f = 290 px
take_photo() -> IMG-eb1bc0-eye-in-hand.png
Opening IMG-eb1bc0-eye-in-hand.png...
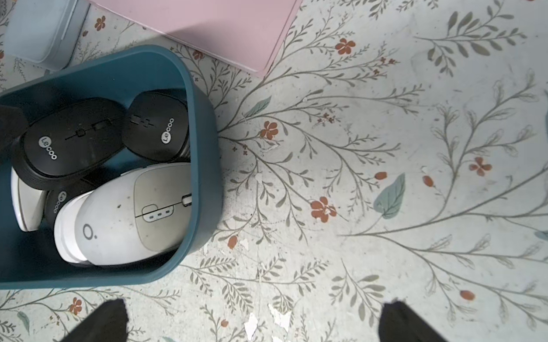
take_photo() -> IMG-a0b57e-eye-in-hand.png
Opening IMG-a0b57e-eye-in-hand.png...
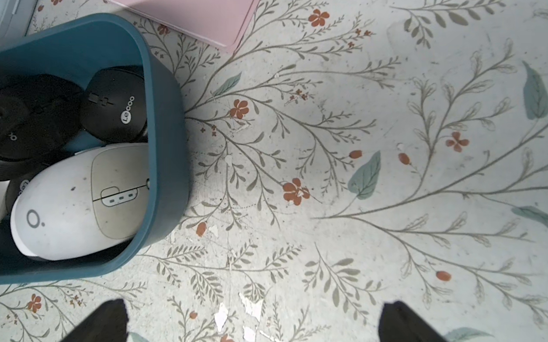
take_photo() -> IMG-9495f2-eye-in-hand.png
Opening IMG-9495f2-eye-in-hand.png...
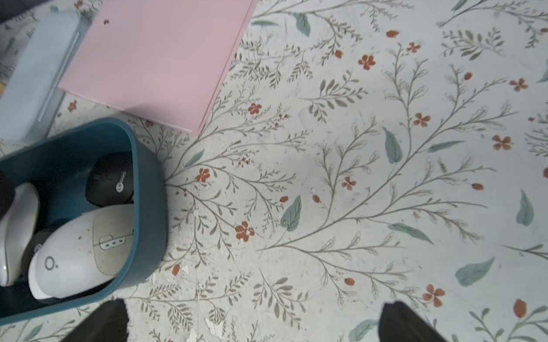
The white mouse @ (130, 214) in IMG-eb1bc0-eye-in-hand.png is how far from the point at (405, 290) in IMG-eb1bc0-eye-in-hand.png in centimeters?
19.8

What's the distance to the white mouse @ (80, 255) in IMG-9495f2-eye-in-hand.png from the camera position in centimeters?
25.5

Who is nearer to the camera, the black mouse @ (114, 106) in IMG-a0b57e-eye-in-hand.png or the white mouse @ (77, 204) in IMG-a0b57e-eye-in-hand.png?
white mouse

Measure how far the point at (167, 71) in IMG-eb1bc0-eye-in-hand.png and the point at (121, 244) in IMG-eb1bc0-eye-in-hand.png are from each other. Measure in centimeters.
13.3

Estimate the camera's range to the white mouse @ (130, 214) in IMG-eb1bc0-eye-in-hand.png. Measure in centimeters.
20.4

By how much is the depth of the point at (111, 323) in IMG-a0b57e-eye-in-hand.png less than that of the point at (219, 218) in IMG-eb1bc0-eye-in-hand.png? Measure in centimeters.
16.5

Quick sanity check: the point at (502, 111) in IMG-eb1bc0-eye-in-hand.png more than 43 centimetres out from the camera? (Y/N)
N

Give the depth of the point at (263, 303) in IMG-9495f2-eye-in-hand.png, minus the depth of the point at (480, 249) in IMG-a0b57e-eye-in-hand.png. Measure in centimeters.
8.1

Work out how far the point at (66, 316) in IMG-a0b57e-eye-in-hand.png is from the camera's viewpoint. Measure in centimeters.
25.6

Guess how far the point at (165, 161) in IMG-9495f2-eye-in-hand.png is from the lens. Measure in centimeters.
34.0

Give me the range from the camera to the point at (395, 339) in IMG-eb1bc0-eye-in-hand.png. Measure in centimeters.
9.3

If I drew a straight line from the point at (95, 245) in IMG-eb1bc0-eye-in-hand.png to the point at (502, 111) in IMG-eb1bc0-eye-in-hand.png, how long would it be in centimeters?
29.9

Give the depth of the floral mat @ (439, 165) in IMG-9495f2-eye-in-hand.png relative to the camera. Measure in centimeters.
26.9

